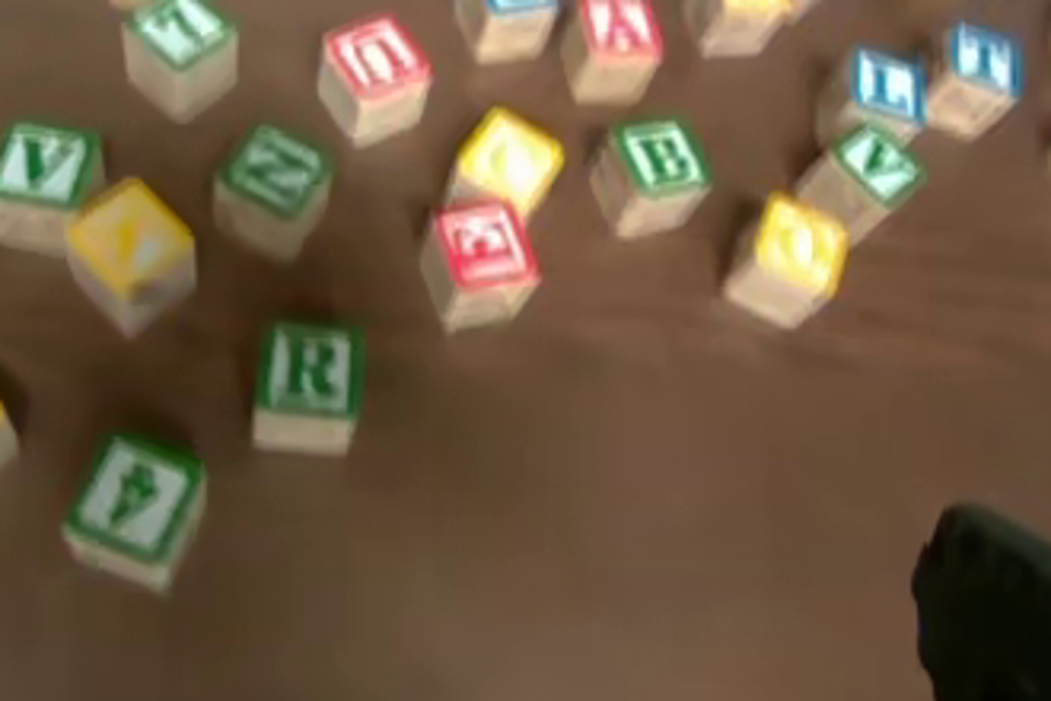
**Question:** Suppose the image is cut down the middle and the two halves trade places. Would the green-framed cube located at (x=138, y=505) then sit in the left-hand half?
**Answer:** no

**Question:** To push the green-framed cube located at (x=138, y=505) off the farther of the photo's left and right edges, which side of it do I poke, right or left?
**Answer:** left

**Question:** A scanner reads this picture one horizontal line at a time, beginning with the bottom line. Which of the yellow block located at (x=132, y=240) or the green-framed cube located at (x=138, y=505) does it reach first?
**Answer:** the green-framed cube

